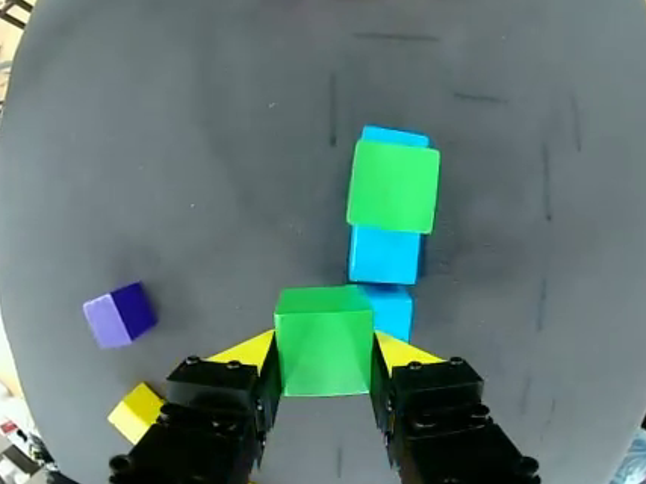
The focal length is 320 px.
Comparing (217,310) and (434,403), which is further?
(217,310)

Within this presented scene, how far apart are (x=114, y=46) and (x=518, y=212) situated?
11.53 inches

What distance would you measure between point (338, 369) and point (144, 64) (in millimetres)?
210

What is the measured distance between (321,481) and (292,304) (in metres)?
0.175

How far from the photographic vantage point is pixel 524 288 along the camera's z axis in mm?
160

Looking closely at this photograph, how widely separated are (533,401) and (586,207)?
0.136 metres

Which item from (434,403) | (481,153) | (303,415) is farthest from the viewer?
(303,415)

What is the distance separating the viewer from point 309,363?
9.1cm

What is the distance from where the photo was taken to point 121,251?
0.175 meters

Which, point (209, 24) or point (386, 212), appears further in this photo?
point (209, 24)

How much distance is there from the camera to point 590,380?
16.1 centimetres

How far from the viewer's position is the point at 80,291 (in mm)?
181

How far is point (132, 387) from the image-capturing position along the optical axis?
185mm

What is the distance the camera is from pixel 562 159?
0.151 metres

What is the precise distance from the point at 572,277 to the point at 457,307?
0.276 feet

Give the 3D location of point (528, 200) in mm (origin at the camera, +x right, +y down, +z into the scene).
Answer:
(118, -22, 155)

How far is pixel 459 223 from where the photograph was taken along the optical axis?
0.524ft

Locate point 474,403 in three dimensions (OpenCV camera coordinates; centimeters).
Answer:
(3.7, 4.1, 6.6)

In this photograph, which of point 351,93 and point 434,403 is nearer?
point 434,403

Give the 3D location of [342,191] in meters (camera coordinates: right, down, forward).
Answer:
(0.010, -0.026, 0.162)

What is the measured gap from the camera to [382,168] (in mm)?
104

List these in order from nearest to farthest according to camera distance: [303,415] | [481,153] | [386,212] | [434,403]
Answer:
[434,403] → [386,212] → [481,153] → [303,415]

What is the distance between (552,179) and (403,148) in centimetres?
12.1
